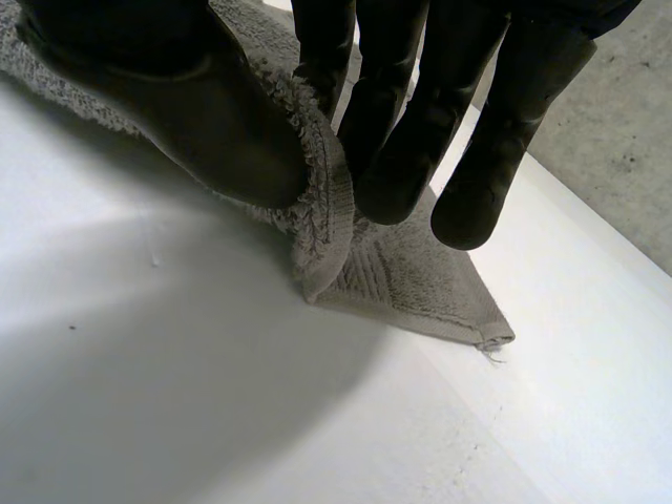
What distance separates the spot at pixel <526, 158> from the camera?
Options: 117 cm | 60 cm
60 cm
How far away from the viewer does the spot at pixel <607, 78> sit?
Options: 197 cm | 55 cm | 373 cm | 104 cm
55 cm
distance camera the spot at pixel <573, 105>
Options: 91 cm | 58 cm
58 cm
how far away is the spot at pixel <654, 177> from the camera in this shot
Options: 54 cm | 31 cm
54 cm
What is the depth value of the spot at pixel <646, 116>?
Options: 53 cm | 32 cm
53 cm
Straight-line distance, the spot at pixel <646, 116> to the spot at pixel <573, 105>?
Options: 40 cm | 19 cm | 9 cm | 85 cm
9 cm
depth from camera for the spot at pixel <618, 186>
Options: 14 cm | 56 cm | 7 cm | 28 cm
56 cm
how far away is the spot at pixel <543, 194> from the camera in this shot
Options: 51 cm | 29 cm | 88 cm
51 cm
